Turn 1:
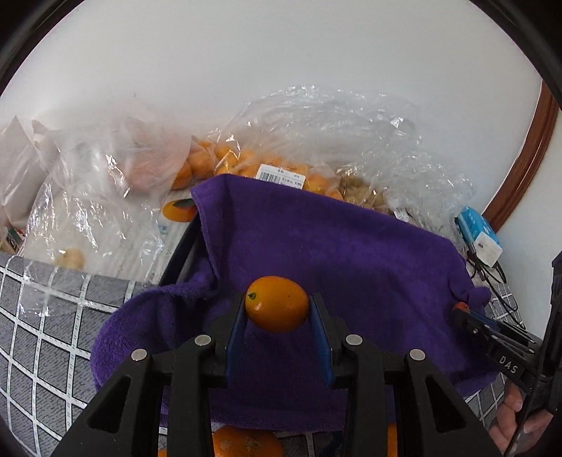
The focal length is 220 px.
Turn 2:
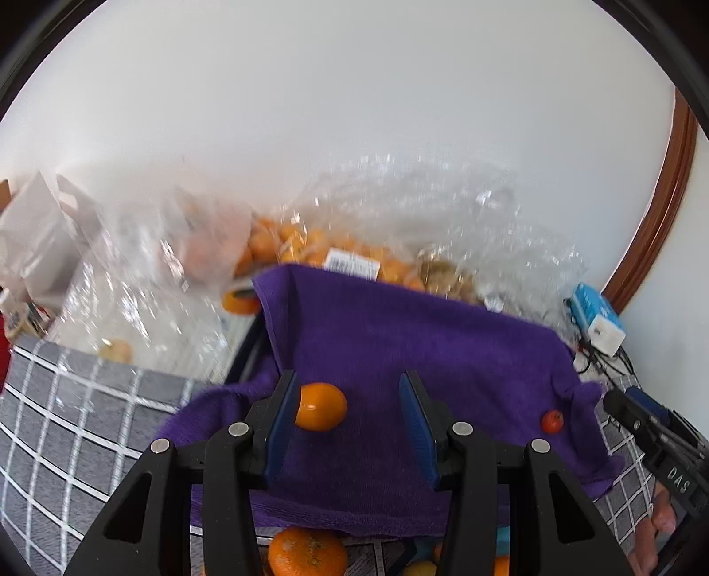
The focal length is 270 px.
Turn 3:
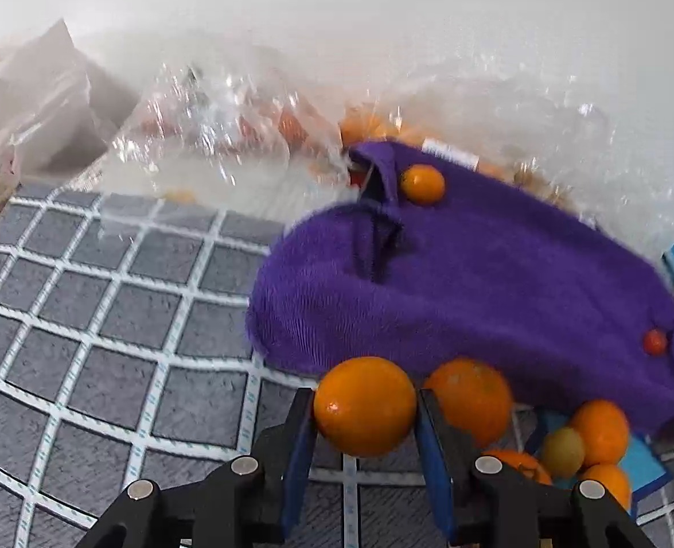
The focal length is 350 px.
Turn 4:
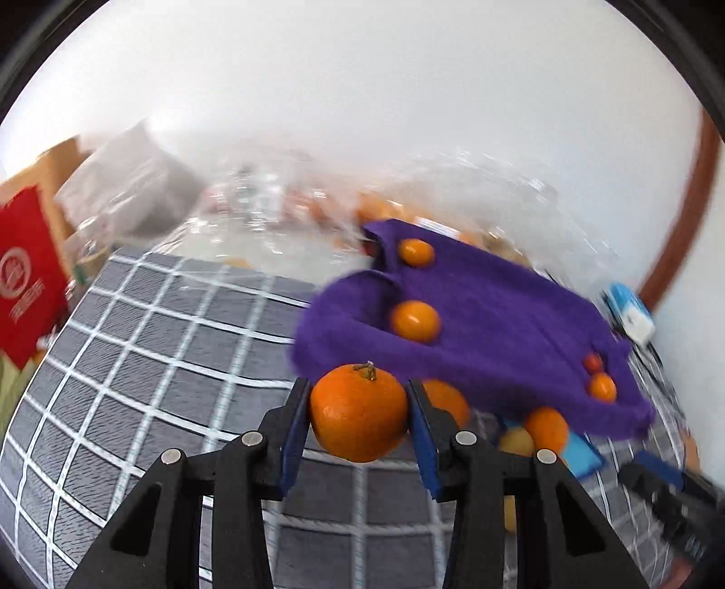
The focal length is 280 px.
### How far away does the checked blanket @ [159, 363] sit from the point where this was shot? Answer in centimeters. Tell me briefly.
14.9 centimetres, roughly.

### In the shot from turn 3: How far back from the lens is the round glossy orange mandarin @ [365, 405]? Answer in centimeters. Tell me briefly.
About 9.8 centimetres from the camera.

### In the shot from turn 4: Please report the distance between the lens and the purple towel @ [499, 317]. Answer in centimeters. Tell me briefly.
Close to 26.8 centimetres.

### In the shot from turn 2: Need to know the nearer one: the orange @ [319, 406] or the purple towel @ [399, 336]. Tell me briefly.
The nearer one is the orange.

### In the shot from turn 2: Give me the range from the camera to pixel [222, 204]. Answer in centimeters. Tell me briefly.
About 27.9 centimetres.

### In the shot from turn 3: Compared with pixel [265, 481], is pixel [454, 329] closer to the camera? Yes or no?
No.

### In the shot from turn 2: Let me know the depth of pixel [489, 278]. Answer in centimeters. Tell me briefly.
Close to 30.3 centimetres.

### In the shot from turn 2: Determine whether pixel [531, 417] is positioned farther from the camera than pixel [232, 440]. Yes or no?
Yes.

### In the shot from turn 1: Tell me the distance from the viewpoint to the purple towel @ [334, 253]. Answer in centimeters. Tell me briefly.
21.4 centimetres.

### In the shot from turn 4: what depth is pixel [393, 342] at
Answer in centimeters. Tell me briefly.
About 16.2 centimetres from the camera.

